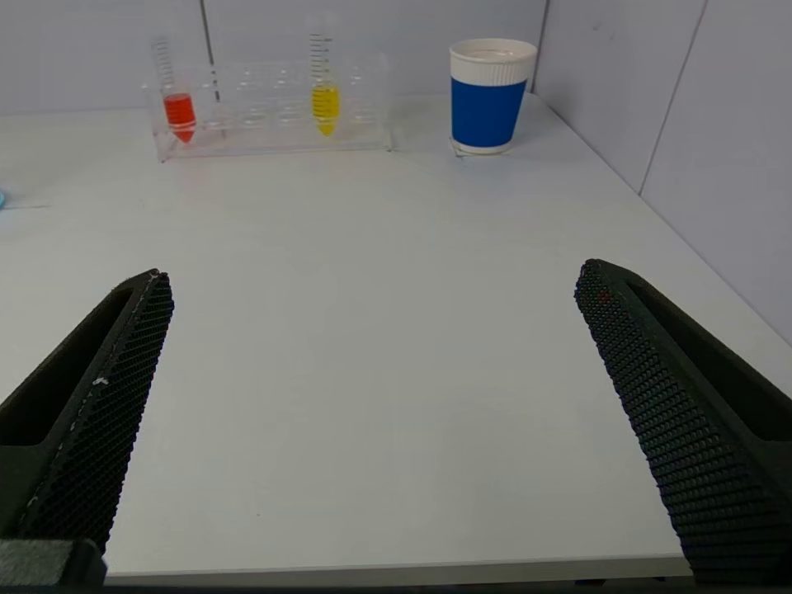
is the cup seen at 492,63 thinner than 84 millimeters across
(Y/N)
=> Y
How long is the cup seen at 492,63 from one end to the other, in millimeters? Digits only.
=> 110
